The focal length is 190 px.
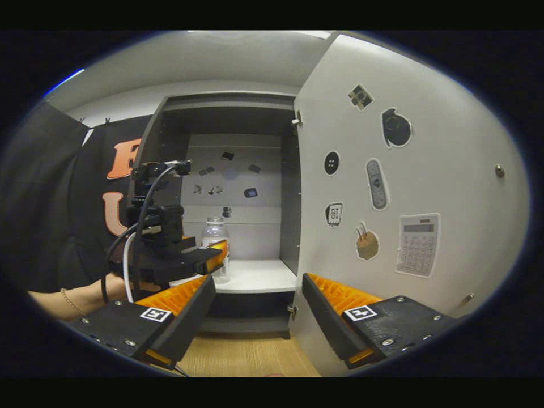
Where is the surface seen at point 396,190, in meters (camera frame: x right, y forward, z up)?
(0.105, 0.126, 0.014)

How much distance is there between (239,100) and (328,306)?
19.23 inches

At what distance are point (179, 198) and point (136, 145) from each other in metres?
0.48

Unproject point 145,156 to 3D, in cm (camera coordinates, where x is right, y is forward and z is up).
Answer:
(-24.6, 28.2, 11.1)

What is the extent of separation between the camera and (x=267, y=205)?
1.945 feet

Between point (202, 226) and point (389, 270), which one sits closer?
point (389, 270)

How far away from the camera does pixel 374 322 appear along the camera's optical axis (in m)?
0.06

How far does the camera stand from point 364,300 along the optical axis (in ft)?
0.28

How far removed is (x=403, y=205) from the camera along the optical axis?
11.7 centimetres

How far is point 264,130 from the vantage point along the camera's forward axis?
531mm

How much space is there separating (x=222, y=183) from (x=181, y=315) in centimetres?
53.5

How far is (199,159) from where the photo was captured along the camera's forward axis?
0.56 m

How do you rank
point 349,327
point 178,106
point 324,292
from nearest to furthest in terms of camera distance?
point 349,327, point 324,292, point 178,106

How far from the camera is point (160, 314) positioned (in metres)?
0.06

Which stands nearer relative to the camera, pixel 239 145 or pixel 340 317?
pixel 340 317

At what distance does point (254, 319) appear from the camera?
41.5 centimetres

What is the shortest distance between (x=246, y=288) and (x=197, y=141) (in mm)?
554

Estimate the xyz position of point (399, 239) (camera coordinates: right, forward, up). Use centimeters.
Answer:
(10.5, 11.8, -3.1)

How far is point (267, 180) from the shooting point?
60.6cm

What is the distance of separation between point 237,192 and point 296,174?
0.23 metres

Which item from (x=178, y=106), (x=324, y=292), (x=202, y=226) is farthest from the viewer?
(x=202, y=226)

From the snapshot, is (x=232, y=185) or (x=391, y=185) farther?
(x=232, y=185)

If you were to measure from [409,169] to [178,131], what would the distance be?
0.55 m
